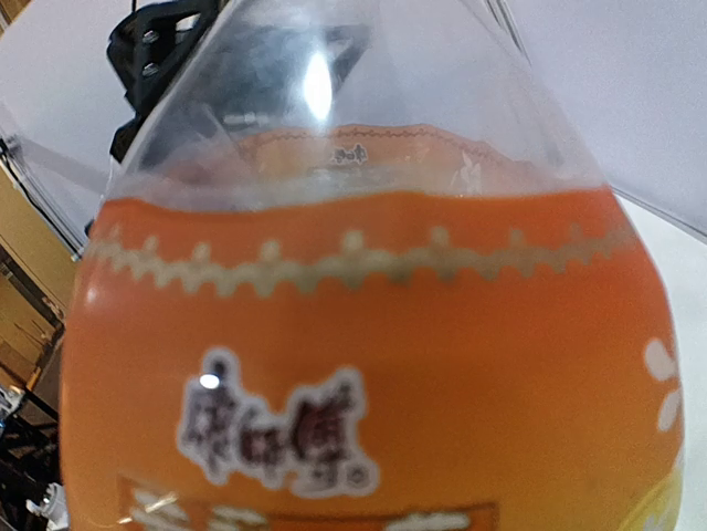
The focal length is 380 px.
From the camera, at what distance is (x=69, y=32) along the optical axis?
0.49 metres

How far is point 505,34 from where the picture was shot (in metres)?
0.66

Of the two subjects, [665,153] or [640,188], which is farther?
[640,188]

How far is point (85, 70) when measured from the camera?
53.7cm

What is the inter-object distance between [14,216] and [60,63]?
3.752ft

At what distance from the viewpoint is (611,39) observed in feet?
1.38

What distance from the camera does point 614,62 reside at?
44.9 cm

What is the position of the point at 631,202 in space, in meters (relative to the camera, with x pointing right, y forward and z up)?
(0.521, 0.550, 0.115)

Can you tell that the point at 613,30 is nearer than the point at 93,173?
Yes

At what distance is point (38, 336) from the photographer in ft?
11.82

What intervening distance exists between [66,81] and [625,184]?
111.2cm

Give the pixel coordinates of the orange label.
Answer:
(365, 420)

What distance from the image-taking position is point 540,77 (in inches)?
26.12

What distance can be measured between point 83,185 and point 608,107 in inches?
40.79

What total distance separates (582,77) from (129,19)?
0.71 meters

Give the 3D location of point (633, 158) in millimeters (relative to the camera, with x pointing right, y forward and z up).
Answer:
(538, 549, 201)

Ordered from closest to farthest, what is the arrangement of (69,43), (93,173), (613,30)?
(613,30), (69,43), (93,173)

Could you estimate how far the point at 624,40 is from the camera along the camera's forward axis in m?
0.40
